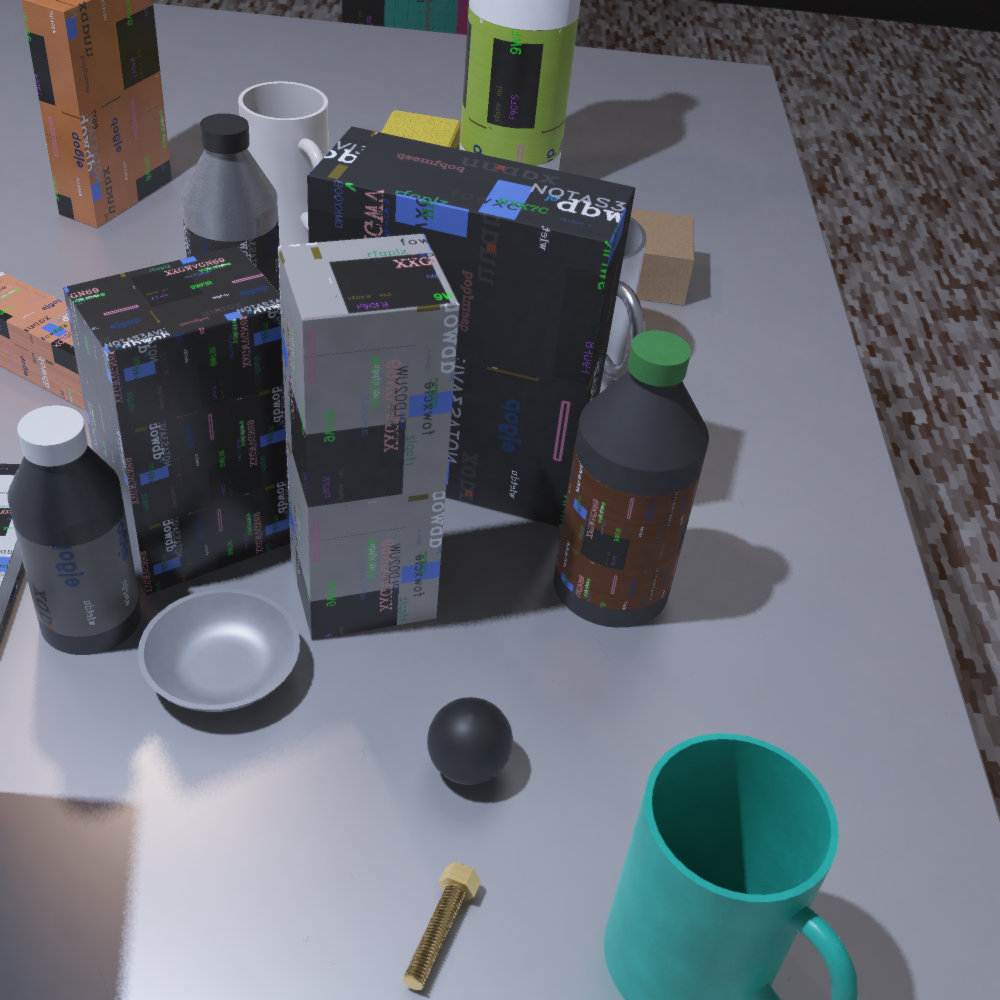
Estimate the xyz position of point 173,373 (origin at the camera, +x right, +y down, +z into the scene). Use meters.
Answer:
(-0.161, -0.063, 0.603)

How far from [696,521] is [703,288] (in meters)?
0.279

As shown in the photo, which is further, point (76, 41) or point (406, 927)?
point (76, 41)

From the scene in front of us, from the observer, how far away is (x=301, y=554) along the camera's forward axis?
661mm

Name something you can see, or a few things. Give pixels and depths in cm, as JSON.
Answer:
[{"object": "box", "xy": [188, 409], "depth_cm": 62.2}]

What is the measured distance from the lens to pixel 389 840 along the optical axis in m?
0.586

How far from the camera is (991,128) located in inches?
125.79

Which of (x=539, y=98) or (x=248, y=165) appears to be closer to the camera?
(x=248, y=165)

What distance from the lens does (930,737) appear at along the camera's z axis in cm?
66.0

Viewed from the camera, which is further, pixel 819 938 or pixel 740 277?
pixel 740 277

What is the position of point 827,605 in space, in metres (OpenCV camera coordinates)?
(0.195, 0.063, 0.728)

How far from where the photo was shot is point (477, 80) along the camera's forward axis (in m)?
0.985

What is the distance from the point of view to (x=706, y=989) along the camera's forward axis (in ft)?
1.639

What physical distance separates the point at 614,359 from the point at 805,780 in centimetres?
42.0

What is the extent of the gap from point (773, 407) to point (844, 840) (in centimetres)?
35.3

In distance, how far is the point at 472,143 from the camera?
3.352 ft

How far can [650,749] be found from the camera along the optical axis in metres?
0.639

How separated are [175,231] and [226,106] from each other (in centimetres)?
23.0
